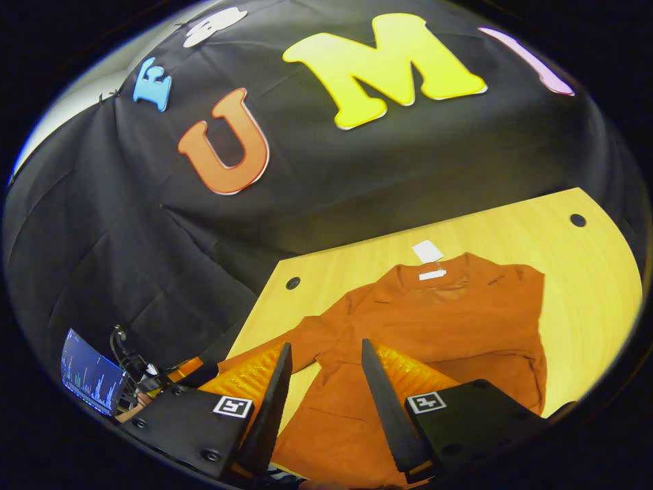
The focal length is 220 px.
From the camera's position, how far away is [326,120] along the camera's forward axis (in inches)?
16.37

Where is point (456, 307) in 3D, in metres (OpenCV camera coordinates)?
(0.232, 0.125, 0.324)

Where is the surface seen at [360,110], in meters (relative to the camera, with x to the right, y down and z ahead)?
(0.073, -0.328, 0.383)

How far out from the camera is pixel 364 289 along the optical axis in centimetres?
49.4

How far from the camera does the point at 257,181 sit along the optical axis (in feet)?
1.80

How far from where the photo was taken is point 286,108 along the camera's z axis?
409 mm

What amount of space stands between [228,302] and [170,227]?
1.453ft

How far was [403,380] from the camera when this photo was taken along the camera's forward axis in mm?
86

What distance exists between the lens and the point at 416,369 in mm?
95

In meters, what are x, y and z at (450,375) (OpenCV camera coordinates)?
(0.191, 0.223, 0.236)

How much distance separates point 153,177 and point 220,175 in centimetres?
29.1

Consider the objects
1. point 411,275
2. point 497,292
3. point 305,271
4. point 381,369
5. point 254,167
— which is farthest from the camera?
point 305,271

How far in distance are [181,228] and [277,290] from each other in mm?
476

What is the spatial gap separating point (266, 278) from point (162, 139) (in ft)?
2.33

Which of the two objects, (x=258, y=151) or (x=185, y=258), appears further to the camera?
(x=185, y=258)

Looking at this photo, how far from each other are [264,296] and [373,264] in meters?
0.39

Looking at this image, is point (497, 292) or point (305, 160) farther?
point (305, 160)

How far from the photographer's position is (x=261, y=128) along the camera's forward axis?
1.477ft

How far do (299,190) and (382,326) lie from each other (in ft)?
1.38

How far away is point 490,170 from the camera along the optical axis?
1.265 ft

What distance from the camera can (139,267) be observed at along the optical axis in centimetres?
65.5

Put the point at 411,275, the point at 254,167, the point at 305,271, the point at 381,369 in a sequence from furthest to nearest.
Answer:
the point at 305,271, the point at 254,167, the point at 411,275, the point at 381,369
